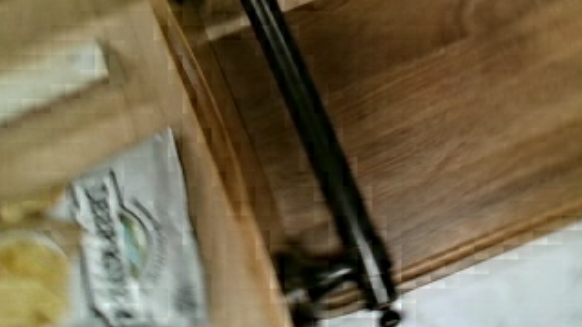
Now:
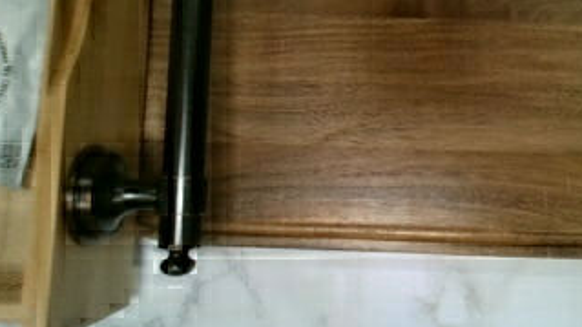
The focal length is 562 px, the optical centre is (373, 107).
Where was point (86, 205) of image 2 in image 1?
[303, 298]
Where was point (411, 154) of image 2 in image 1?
[513, 150]
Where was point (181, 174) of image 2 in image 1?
[362, 242]
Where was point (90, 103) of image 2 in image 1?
[260, 217]
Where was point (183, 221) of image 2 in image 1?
[382, 280]
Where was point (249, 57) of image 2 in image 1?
[343, 130]
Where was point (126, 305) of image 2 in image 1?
out of view
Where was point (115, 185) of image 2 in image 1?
[317, 272]
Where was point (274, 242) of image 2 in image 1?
[436, 274]
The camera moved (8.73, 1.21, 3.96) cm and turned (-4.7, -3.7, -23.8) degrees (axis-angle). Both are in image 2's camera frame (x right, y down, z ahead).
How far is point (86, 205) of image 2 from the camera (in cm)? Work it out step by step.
Same point in image 1: (303, 298)
Lens distortion: small
Corrected for the turn = (303, 298) rotated by (4.7, 3.7, 23.8) degrees = (280, 212)
Disparity in x = 280 - 86 = 194 px
Pixels from centre = 280 - 373 = -93 px
Depth = (focal length * move right - pixels from centre * move ahead) / disparity = (562 * 8.73 - (-93) * 3.96) / 194 = (4906.26 - (-368.28)) / 194 = 5274.54 / 194 = 27.2 cm
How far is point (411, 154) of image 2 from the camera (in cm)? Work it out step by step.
Same point in image 1: (513, 150)
Lens distortion: small
Corrected for the turn = (513, 150) rotated by (4.7, 3.7, 23.8) degrees = (530, 166)
Disparity in x = 530 - 411 = 119 px
Pixels from centre = 530 - 373 = 157 px
Depth = (focal length * move right - pixels from centre * move ahead) / disparity = (562 * 8.73 - 157 * 3.96) / 119 = (4906.26 - 621.72) / 119 = 4284.54 / 119 = 36.0 cm
